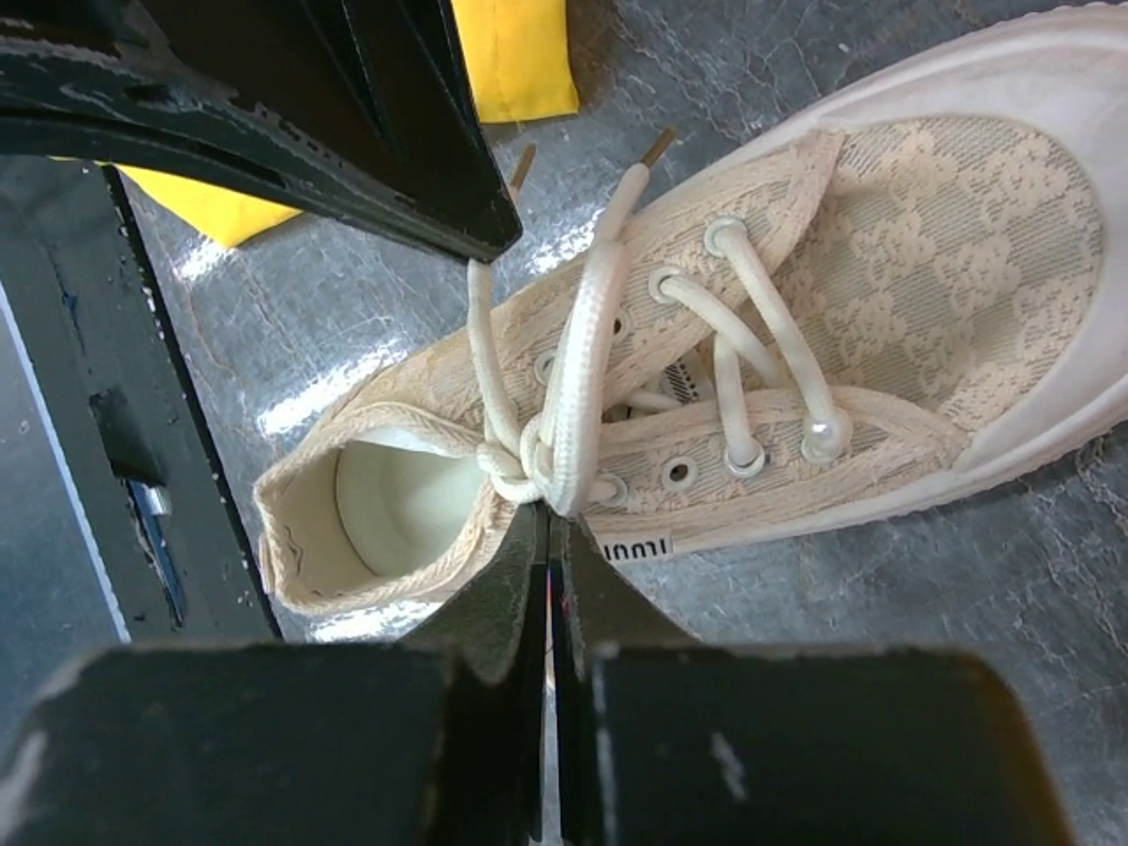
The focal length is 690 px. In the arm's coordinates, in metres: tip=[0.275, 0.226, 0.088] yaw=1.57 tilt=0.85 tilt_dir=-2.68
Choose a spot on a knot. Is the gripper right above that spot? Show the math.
Knot: pixel (520, 466)
Spot straight below the gripper: (664, 461)
Gap right in the image ≈ -0.003 m
Gap up in the image ≈ 0.013 m
Image right, in the arm's axes = (cos(yaw), sin(yaw)) = (cos(1.57), sin(1.57)) = (0.001, 1.000)
Image up, in the arm's axes = (-sin(yaw), cos(yaw)) = (-1.000, 0.001)
Move = gap right × image right + gap up × image up = -0.003 × (0.001, 1.000) + 0.013 × (-1.000, 0.001) = (-0.013, -0.003) m
Goal = tip + move = (0.275, 0.226) + (-0.013, -0.003) = (0.262, 0.223) m
Distance to move = √((-0.013)² + (-0.003)²) = 0.013 m
Lined up (within 0.02 m)? 0.013 < 0.02, so yes
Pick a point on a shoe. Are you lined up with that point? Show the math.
Shoe: pixel (935, 265)
Spot straight below the gripper: (664, 461)
Gap right in the image ≈ 0.072 m
Gap up in the image ≈ 0.054 m
Image right, in the arm's axes = (cos(yaw), sin(yaw)) = (cos(1.57), sin(1.57)) = (0.001, 1.000)
Image up, in the arm's axes = (-sin(yaw), cos(yaw)) = (-1.000, 0.001)
Move = gap right × image right + gap up × image up = 0.072 × (0.001, 1.000) + 0.054 × (-1.000, 0.001) = (-0.054, 0.072) m
Goal = tip + move = (0.275, 0.226) + (-0.054, 0.072) = (0.221, 0.298) m
Distance to move = √((-0.054)² + 0.072²) = 0.090 m
Lined up (within 0.02 m)? 0.090 ≥ 0.02, so no
